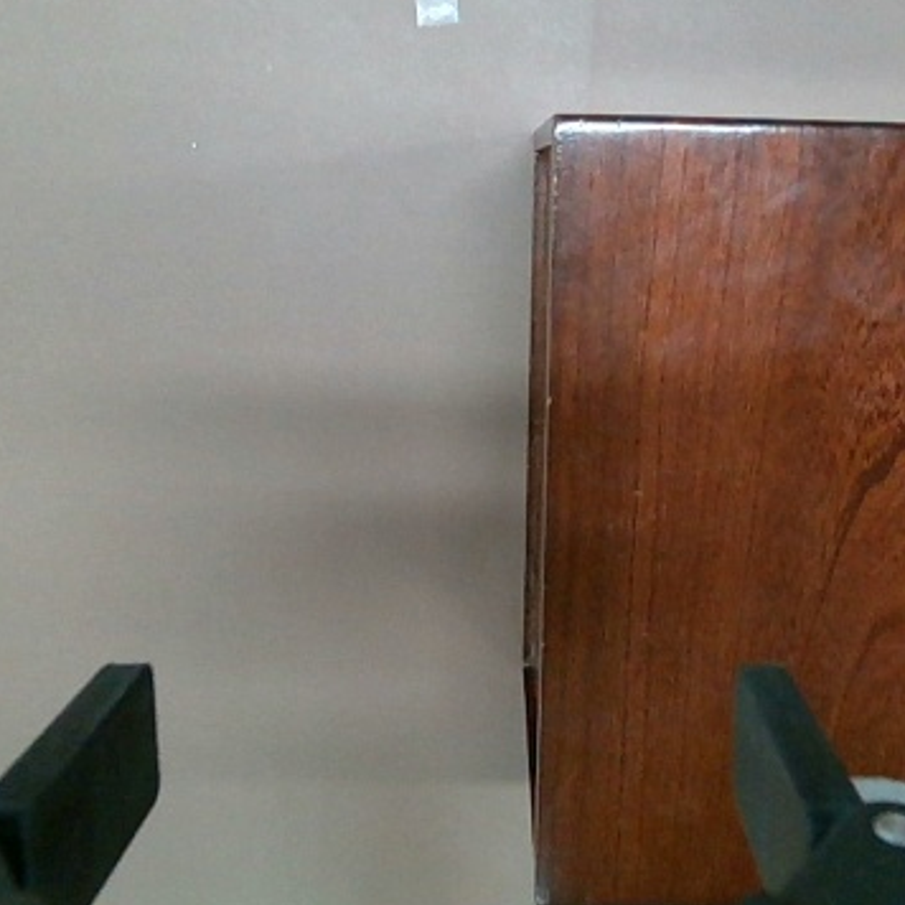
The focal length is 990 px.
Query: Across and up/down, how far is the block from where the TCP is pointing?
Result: Aiming the tool tip at the block without moving forward requires 0.146 m to the right and 0.023 m up.
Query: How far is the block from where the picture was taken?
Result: Along the camera's viewing axis, the block is 0.396 m out.
